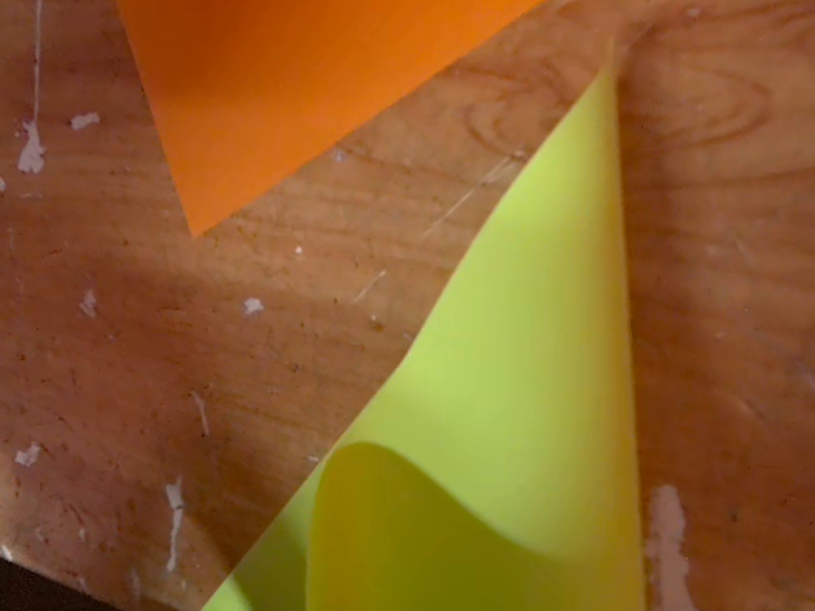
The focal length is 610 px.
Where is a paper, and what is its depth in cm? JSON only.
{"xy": [482, 441], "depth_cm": 10.7}
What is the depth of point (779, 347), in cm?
9.2
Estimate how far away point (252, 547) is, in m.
0.135
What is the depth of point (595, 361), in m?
0.099
